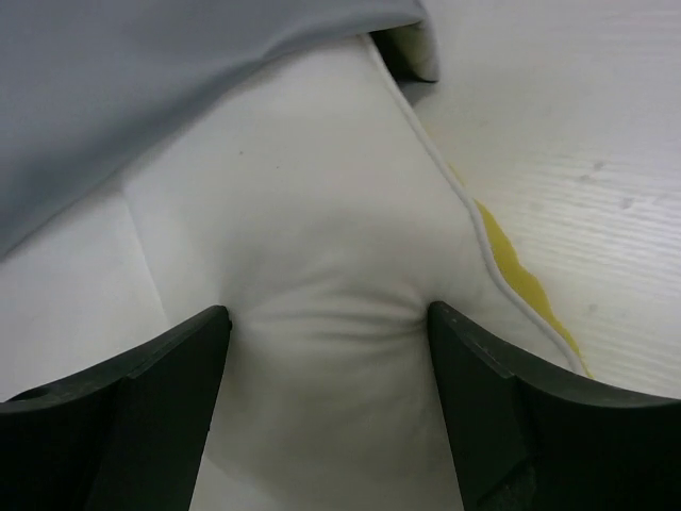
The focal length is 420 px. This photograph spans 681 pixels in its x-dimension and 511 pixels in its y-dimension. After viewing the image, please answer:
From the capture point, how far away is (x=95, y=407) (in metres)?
0.069

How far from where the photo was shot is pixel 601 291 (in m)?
0.172

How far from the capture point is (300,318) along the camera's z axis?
0.143 metres

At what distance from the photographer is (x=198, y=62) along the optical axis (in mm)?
157

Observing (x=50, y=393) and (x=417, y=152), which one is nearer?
(x=50, y=393)

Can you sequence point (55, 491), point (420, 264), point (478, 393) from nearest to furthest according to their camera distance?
point (55, 491), point (478, 393), point (420, 264)

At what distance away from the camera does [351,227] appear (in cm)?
14.4

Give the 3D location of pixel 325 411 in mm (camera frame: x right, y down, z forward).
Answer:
(-6, 52, 142)

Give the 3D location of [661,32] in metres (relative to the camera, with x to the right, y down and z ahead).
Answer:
(0.128, -0.091, 0.167)

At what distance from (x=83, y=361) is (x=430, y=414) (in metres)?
0.156

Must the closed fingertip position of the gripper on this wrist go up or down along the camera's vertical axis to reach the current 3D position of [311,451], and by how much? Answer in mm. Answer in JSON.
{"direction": "down", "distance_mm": 48}

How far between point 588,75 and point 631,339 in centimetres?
11.2

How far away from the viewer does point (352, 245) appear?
143 millimetres

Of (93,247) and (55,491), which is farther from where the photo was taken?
(93,247)

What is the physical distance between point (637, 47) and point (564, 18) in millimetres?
32

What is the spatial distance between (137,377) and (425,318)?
0.303 ft

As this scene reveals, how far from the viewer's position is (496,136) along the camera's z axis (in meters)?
0.190

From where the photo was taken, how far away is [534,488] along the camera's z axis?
6.9 cm

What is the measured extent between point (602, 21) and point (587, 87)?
0.028m

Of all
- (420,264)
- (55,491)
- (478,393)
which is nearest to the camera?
(55,491)

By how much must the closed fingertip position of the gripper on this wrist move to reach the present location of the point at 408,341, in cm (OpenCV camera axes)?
(2.7, 0.9, -0.6)

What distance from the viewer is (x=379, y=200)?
0.145m

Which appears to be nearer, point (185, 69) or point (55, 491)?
point (55, 491)

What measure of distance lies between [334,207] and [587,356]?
12.3 cm

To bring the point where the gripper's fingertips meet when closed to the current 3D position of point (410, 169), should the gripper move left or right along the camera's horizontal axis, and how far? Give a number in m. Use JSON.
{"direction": "right", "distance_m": 0.029}

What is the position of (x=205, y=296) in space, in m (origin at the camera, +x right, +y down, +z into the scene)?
(-0.052, 0.014, 0.158)

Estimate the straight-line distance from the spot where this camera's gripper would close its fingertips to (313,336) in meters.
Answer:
0.011
